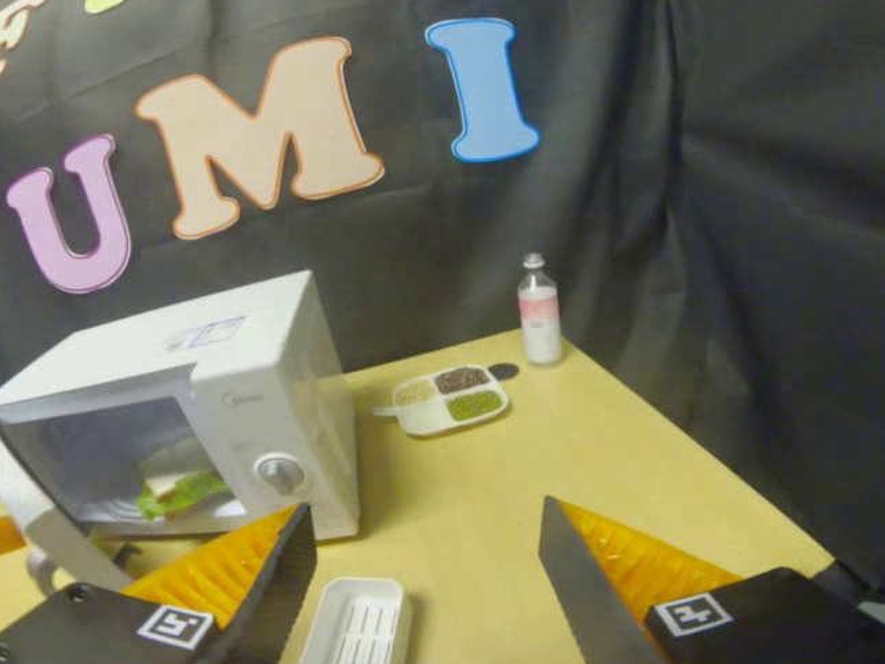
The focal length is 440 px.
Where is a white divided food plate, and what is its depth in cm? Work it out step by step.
Pixel: (451, 397)
Opposite edges: (393, 415), (499, 385)
Apparent size = √((499 - 393)² + (415 - 385)²) = 110 px
True size ≈ 16.4 cm
Distance from the camera = focal length · true size / apparent size = 440 · 16.4 / 110 = 65.6 cm
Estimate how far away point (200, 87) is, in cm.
54.9
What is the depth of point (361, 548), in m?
0.404
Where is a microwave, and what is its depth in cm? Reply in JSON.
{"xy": [188, 404], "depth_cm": 33.2}
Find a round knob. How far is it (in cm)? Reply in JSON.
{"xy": [280, 470], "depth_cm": 35.8}
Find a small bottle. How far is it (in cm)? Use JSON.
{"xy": [536, 291], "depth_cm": 62.7}
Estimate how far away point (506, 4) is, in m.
0.550
